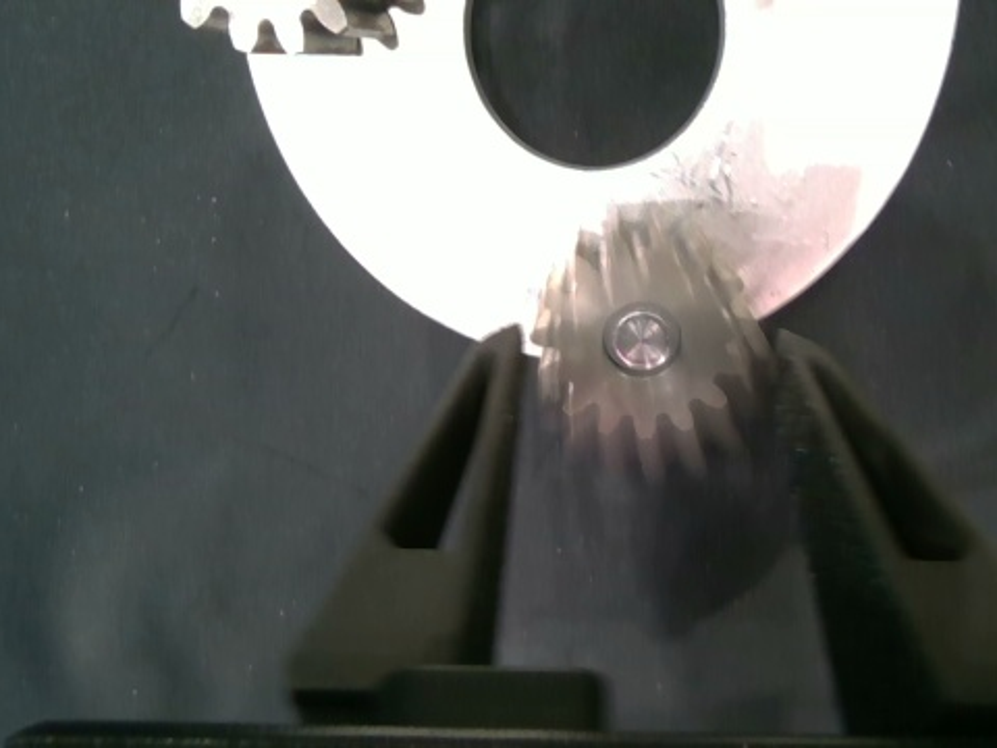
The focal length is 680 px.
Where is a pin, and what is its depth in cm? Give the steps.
Location: (640, 339)
Edges: (612, 318), (669, 364)
Size in the image = sqrt((669 - 612)^2 + (364 - 318)^2) = 73 px
Physical size: about 1.2 cm
Distance = focal length * physical size / size in the image = 680 * 1.2 / 73 = 11.2 cm
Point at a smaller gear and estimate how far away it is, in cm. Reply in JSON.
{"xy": [651, 424], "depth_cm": 11.5}
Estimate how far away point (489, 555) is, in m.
0.081
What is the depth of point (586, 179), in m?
0.146
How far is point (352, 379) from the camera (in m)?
0.173
